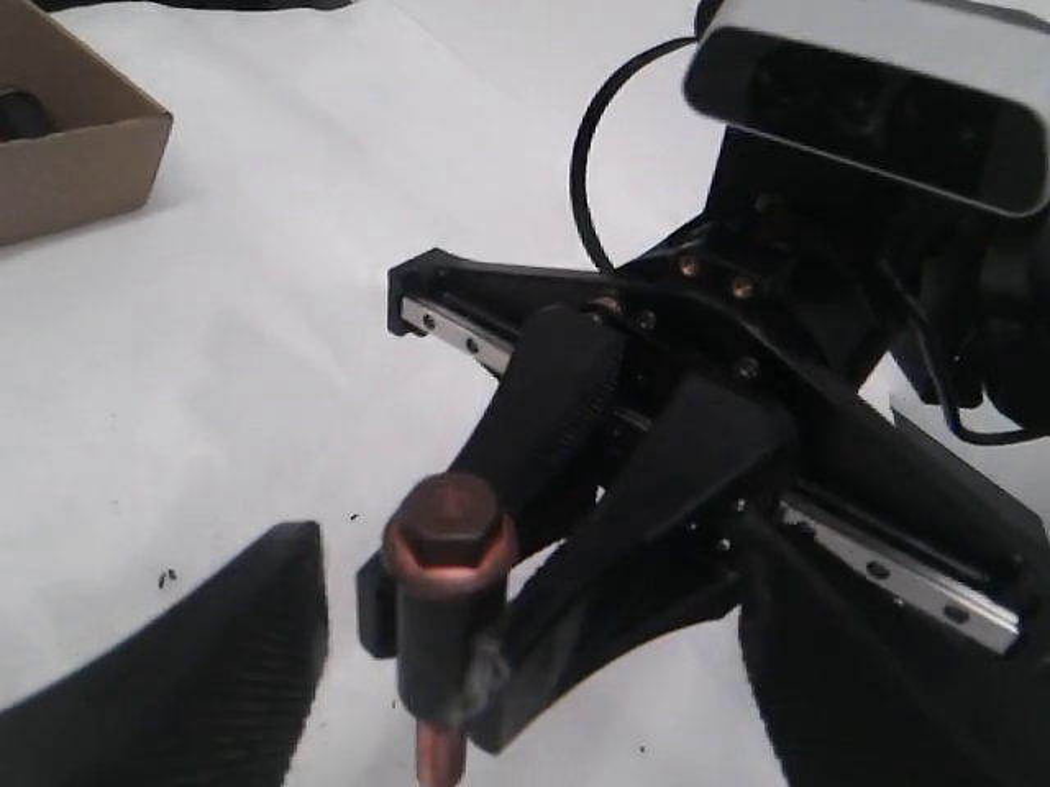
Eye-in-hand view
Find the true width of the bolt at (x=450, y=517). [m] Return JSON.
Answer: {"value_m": 0.015}
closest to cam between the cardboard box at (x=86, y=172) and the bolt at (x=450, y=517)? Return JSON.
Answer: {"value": "bolt"}
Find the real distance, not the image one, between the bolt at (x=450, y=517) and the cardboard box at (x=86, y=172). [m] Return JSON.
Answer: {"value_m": 0.297}
